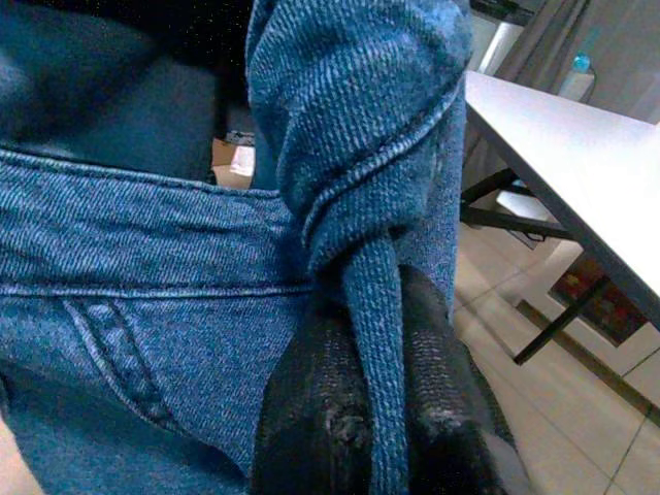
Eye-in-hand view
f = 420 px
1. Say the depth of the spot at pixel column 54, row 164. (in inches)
3.6
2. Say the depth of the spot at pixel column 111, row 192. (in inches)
3.7
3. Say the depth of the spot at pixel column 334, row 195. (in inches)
2.7
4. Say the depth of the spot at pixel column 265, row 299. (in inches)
4.1
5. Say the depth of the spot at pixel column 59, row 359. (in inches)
3.9
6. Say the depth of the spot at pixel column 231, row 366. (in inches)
3.9
